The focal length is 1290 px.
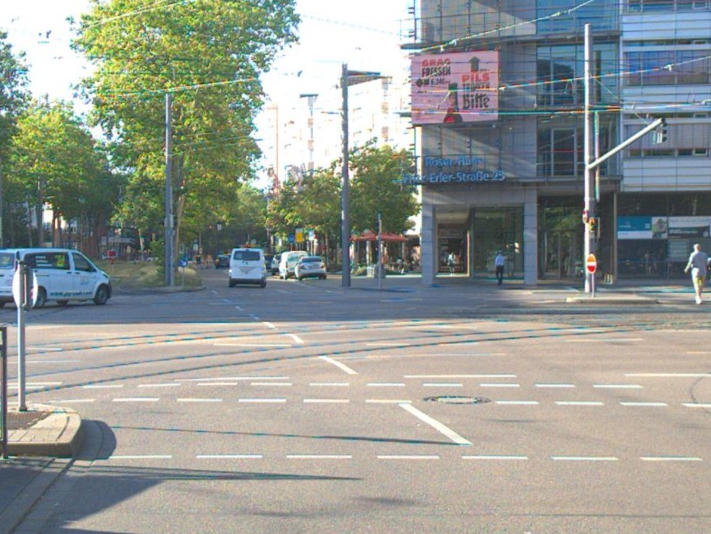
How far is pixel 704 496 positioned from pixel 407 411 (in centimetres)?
489

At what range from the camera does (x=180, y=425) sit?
11.9m

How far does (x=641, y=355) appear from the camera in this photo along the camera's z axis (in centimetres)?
2025

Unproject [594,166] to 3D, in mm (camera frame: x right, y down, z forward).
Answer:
(10786, -4319, 58702)

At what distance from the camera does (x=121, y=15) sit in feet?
215

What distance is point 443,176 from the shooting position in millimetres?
63314

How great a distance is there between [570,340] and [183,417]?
12.1 meters

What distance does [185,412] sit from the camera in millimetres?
12880

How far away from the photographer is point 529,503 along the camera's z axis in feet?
27.4

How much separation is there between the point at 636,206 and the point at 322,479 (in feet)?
184

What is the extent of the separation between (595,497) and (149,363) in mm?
11651

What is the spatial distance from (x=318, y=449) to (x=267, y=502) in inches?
91.9

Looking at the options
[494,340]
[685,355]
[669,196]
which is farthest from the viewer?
[669,196]

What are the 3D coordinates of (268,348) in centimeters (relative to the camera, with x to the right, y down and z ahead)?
(-151, 136, 2232)

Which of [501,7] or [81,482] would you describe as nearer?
[81,482]

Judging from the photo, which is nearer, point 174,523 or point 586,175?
point 174,523

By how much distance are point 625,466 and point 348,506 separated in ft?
8.76

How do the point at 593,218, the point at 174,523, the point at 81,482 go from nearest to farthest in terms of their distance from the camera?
the point at 174,523 < the point at 81,482 < the point at 593,218

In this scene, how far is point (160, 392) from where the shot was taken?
14.9 meters

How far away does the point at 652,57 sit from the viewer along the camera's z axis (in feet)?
200

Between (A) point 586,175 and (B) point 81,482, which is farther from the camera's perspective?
(A) point 586,175

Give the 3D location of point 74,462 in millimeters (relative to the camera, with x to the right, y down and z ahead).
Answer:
(-2146, 1426, 9756)

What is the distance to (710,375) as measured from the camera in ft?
56.5
